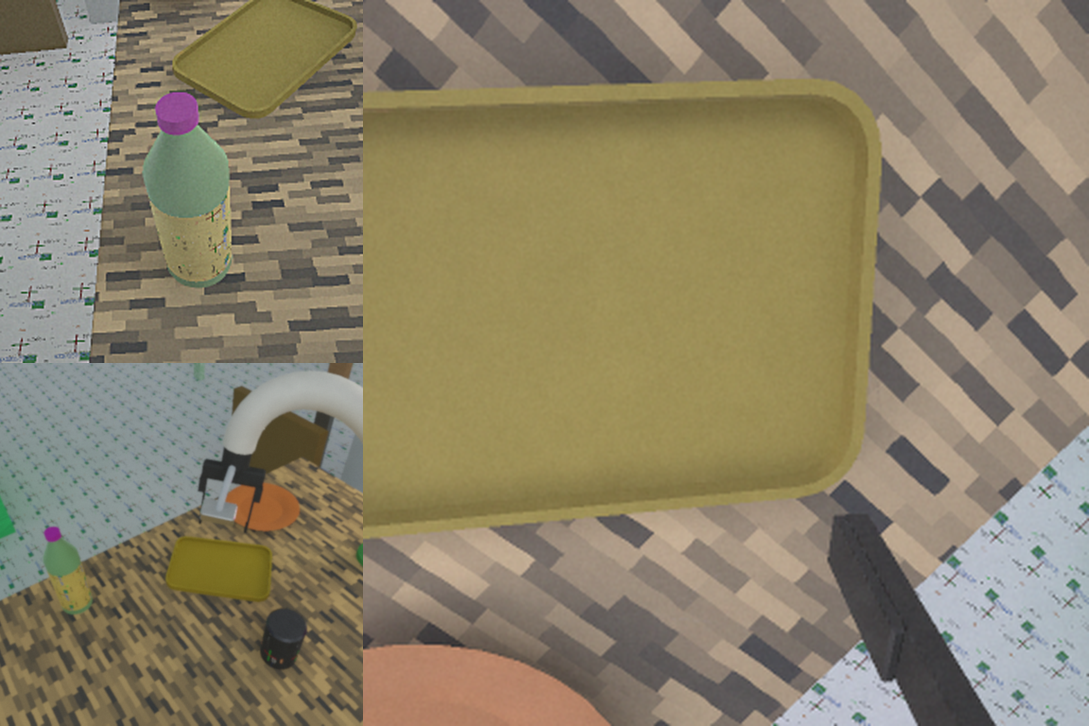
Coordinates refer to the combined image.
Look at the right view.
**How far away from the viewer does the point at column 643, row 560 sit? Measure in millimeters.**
About 256 mm

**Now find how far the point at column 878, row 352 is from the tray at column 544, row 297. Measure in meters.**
About 0.146 m

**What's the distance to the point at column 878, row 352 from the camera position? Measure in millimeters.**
About 253 mm

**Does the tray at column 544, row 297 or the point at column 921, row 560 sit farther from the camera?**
The point at column 921, row 560

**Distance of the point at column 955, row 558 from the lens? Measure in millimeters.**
About 1571 mm

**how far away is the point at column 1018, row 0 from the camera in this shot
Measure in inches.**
About 8.6 in

